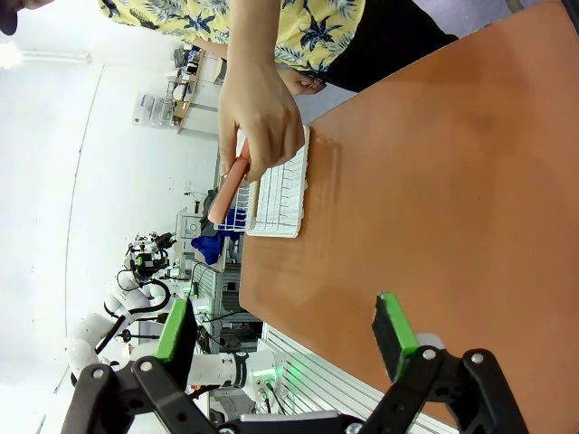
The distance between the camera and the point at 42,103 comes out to 4.38 m.
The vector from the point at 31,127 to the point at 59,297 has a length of 3.02 m.
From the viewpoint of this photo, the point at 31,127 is 4.31 m away.
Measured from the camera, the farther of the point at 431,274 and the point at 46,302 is the point at 46,302.
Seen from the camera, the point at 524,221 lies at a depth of 0.34 m.
